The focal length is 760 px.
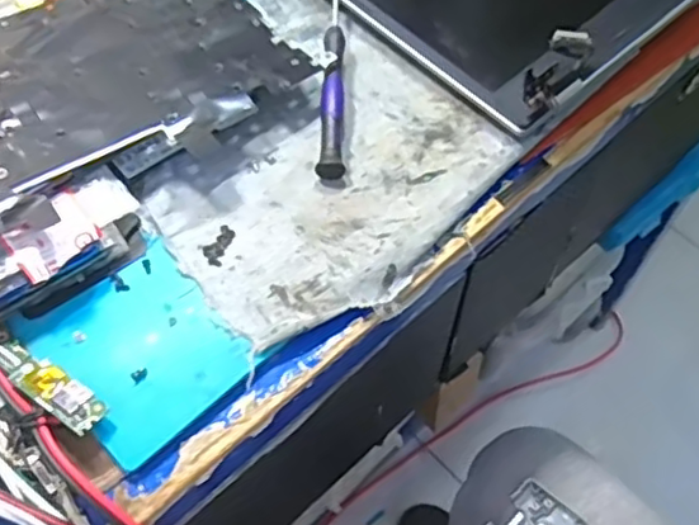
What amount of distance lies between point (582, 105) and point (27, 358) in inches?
12.75

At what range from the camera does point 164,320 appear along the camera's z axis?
364 mm

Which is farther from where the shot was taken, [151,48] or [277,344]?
[151,48]

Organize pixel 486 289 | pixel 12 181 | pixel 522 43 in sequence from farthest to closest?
pixel 522 43 > pixel 486 289 > pixel 12 181

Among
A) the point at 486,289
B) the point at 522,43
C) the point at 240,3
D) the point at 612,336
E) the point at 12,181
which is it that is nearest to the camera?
the point at 12,181

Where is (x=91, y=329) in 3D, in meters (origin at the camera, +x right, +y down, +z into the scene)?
(-0.125, 0.032, 0.362)

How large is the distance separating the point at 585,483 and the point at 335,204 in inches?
11.36

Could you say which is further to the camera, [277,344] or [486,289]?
[486,289]

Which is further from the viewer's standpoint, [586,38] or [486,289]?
[486,289]

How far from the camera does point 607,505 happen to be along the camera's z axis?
52.6 cm

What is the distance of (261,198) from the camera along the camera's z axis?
0.40 m

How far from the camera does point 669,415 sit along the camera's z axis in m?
1.24

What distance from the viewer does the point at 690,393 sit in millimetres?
1249

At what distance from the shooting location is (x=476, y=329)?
595mm

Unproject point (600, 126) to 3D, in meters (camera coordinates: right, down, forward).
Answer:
(0.145, -0.079, 0.442)

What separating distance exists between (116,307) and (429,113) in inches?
7.97

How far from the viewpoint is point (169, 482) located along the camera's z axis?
335mm

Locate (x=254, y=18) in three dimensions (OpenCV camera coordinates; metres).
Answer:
(-0.055, -0.142, 0.439)

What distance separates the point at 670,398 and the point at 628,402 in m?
0.07

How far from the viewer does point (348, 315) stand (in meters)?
0.37

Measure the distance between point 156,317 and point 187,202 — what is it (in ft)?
0.23

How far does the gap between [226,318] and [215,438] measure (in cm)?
5.7

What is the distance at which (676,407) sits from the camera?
124.1cm
